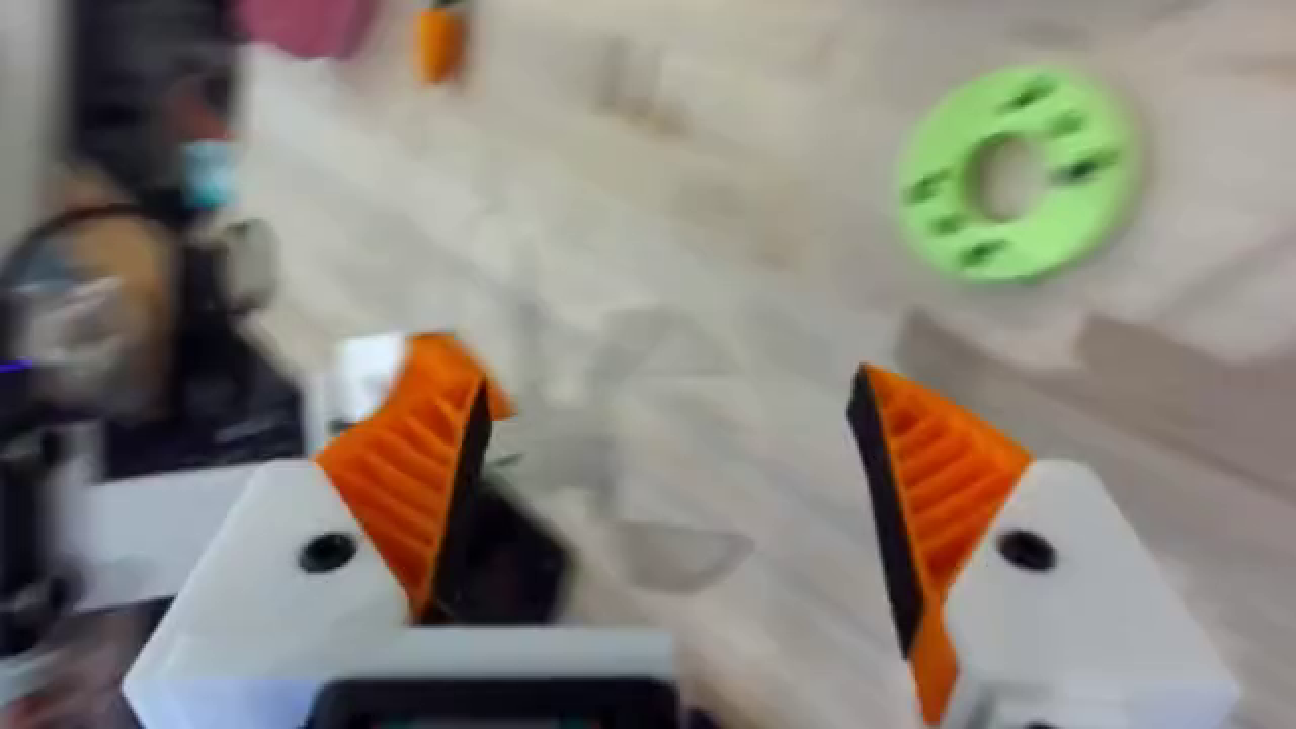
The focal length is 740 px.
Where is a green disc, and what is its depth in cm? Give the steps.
Pixel: (1041, 104)
Endpoints: (1018, 67), (1018, 278)
Span in the image = 278 - 67 = 211 px
Physical span ≈ 8.6 cm
Depth = focal length × physical span / span in the image = 740 × 8.6 / 211 = 30.2 cm
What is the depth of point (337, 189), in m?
0.692
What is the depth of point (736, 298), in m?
0.426
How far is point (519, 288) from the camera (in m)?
0.543
